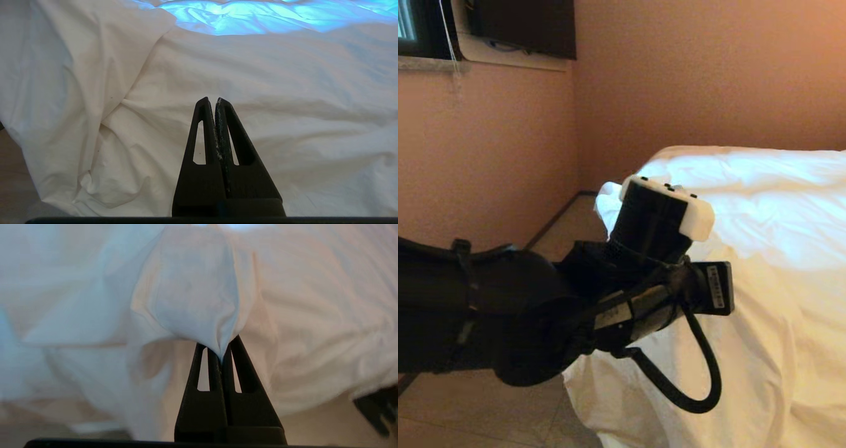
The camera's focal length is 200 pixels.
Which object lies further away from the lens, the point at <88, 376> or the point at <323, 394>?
the point at <323, 394>

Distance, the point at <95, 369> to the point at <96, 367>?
approx. 0.2 cm

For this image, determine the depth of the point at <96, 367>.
approx. 23.1 cm

